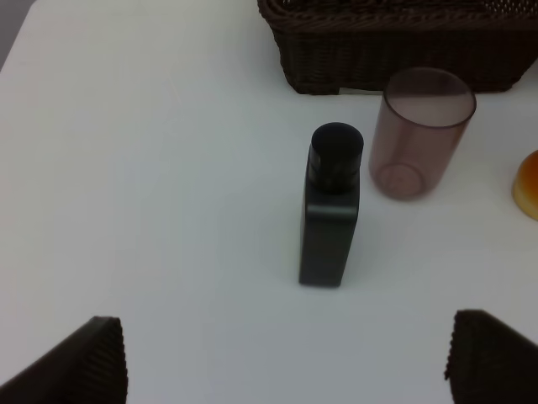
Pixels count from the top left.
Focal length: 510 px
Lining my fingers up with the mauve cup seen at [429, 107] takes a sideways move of 120mm right.
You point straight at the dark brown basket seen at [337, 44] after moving 55mm right and 29mm up.
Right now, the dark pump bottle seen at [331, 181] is 190mm from the gripper tips.
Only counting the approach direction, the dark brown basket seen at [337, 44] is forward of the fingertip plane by 361mm.
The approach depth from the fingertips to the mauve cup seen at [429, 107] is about 295mm.
